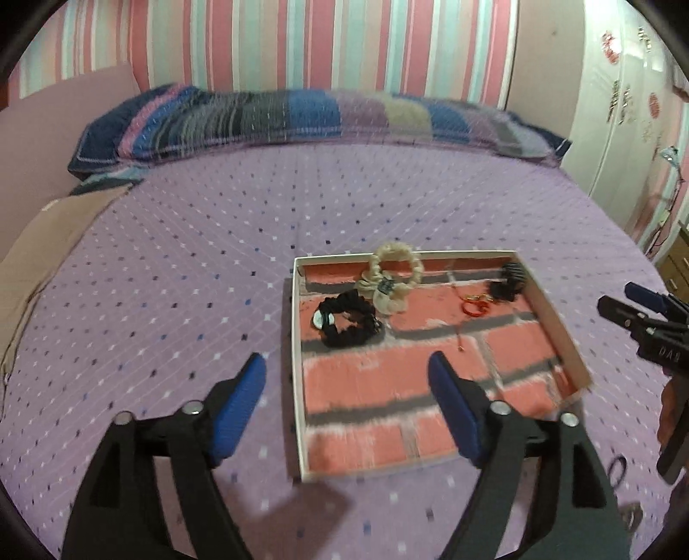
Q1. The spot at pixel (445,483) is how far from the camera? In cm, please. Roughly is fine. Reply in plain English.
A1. The camera sees the spot at pixel (445,483) at a depth of 17 cm.

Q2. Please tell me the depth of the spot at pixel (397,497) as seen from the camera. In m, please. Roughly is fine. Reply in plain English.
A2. The spot at pixel (397,497) lies at roughly 0.17 m from the camera.

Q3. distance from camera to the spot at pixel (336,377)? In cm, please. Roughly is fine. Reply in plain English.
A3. Looking through the camera, the spot at pixel (336,377) is about 25 cm away.

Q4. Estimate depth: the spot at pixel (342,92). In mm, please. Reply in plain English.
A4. Relative to the camera, the spot at pixel (342,92) sits at a depth of 943 mm.

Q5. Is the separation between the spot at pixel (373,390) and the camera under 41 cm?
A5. Yes

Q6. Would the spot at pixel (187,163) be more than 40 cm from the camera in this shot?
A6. Yes

